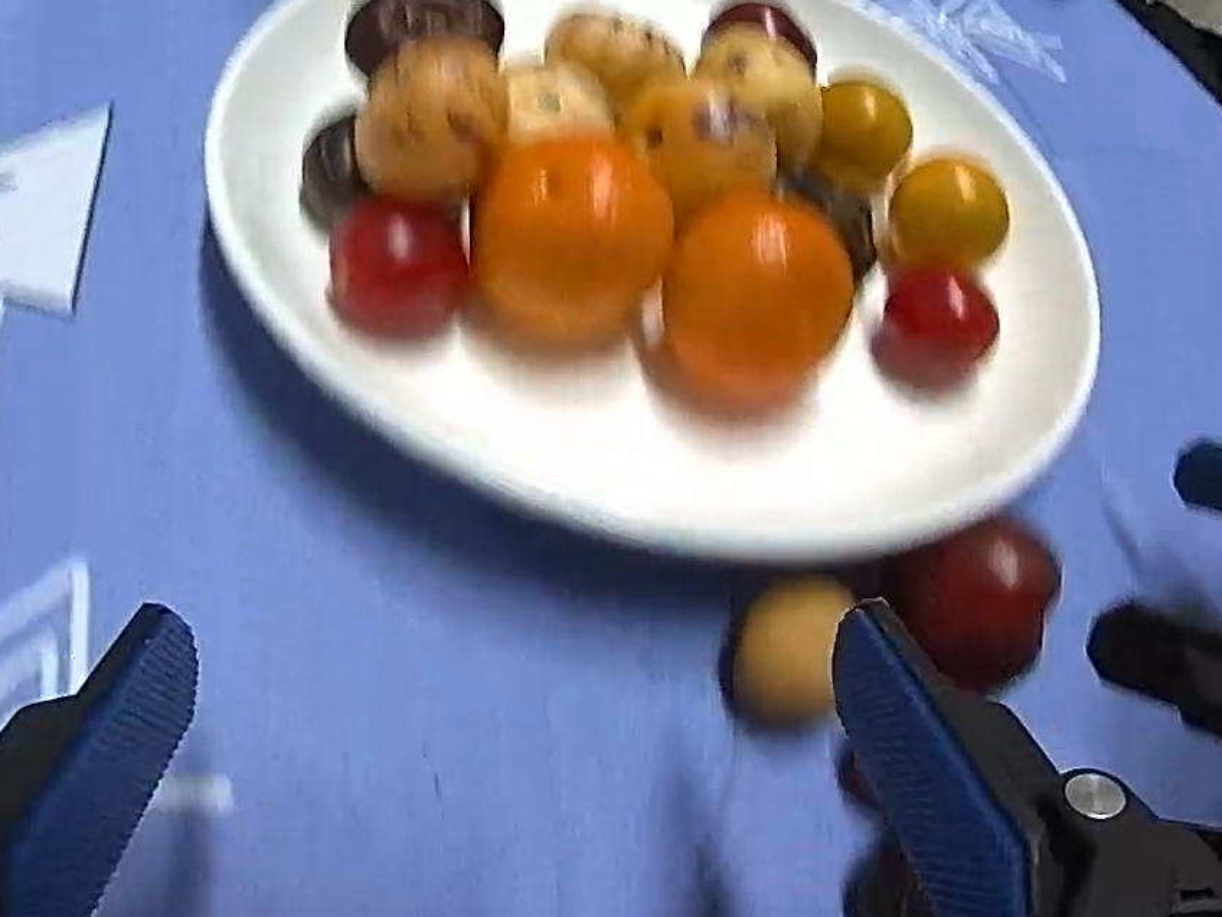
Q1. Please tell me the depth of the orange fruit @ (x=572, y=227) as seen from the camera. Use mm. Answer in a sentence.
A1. The orange fruit @ (x=572, y=227) appears at a camera distance of 189 millimeters.

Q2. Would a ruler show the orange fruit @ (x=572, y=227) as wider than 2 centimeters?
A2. Yes.

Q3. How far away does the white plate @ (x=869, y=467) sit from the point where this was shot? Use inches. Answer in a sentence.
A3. From the lens, the white plate @ (x=869, y=467) is about 8.1 inches away.

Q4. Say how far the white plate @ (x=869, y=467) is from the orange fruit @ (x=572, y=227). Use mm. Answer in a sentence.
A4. As the crow flies, the white plate @ (x=869, y=467) to the orange fruit @ (x=572, y=227) is 94 millimeters.

